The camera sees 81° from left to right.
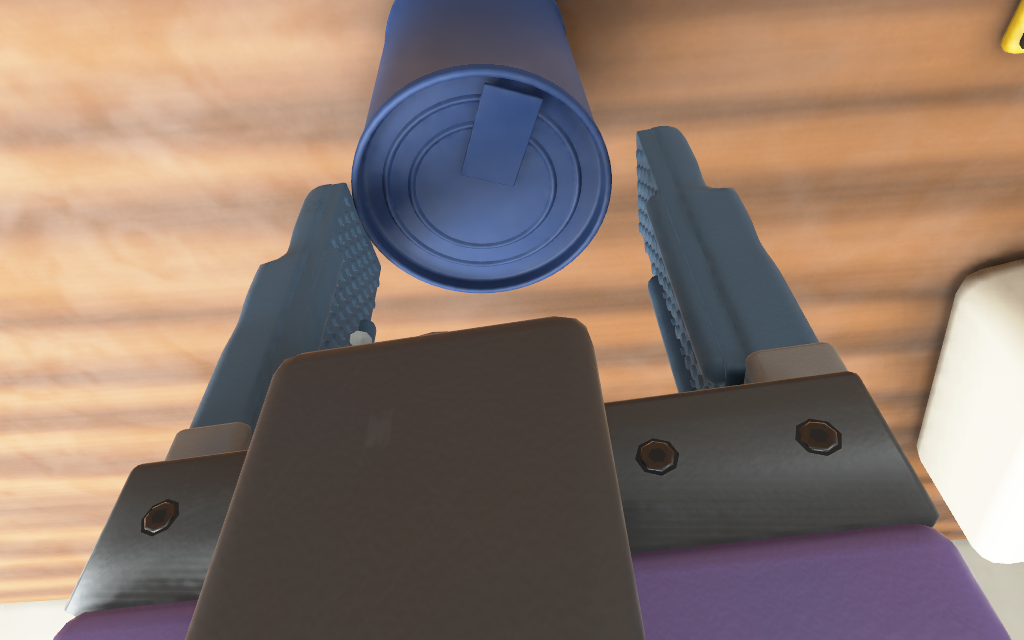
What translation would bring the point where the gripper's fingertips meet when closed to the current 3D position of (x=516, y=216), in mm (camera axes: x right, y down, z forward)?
(5, 2, 7)

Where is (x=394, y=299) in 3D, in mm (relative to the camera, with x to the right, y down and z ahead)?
(-60, -10, 306)

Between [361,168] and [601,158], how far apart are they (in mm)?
59

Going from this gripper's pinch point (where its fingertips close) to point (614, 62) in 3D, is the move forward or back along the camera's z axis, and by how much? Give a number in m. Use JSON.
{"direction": "forward", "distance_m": 0.070}

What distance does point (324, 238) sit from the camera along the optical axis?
0.132 meters

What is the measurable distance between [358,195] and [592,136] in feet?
0.195

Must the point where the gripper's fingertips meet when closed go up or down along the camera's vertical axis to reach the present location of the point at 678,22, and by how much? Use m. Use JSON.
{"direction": "up", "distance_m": 0.077}

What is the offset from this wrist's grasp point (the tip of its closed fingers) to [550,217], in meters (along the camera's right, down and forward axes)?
(0.014, 0.002, 0.008)

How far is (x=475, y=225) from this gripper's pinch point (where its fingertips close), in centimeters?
1.1

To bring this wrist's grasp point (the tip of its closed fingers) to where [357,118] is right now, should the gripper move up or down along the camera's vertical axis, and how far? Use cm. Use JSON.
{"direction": "up", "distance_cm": 4.9}

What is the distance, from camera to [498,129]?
0.142 metres

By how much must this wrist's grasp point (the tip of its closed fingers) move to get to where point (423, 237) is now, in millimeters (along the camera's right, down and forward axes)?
(-21, 7, 10)

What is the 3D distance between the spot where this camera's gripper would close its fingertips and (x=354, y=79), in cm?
10.8

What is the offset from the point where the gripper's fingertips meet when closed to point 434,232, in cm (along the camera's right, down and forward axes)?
(-1.7, 0.6, 0.8)

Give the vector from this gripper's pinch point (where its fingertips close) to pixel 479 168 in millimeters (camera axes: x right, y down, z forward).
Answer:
(-4, -8, -6)

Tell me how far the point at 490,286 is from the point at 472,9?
0.243 feet

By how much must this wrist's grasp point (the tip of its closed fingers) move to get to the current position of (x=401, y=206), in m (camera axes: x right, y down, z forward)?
(-0.025, 0.000, 0.002)

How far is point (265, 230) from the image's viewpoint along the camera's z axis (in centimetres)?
27.3

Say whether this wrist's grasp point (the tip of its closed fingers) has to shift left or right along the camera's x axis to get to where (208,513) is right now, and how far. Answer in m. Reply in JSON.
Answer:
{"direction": "left", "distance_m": 0.034}

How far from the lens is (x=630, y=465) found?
0.225ft
